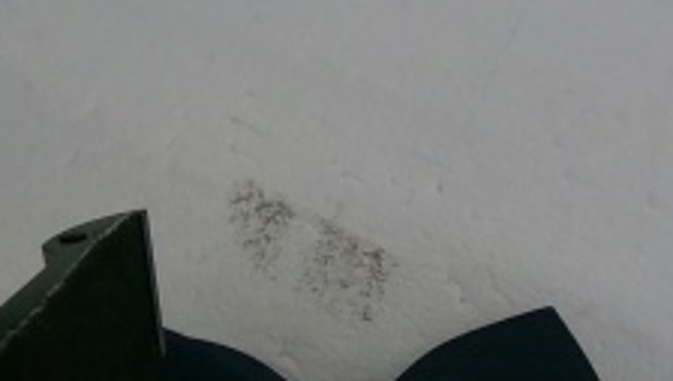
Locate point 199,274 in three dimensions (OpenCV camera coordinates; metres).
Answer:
(-0.036, 0.023, 0.176)

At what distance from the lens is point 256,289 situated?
17.3 cm

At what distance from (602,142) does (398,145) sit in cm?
6.2

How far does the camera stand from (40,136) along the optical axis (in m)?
0.201

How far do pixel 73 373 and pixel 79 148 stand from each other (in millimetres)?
136

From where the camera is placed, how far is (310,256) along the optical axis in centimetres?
17.7

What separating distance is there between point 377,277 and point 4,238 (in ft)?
0.337

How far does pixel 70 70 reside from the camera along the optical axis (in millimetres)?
214

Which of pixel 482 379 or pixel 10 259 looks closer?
pixel 482 379

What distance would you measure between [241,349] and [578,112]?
4.83 inches

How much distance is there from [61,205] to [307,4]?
0.339 ft

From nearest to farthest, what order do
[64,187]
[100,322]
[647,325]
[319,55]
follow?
[100,322] < [647,325] < [64,187] < [319,55]

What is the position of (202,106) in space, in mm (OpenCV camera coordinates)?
(-41, -26, 205)

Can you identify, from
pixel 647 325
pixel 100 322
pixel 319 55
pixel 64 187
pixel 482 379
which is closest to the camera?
pixel 100 322

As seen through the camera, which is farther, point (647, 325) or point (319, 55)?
point (319, 55)

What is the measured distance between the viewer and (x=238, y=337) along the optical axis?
166 mm

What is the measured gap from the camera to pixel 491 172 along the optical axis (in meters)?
0.189

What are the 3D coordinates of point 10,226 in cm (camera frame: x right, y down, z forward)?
(-9.0, 1.0, 18.5)

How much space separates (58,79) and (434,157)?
0.397 feet

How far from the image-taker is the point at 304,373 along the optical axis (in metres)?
0.161

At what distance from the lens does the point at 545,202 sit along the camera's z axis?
18.3 cm

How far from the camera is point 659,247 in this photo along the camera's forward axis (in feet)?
0.574

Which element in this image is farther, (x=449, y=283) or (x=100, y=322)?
(x=449, y=283)
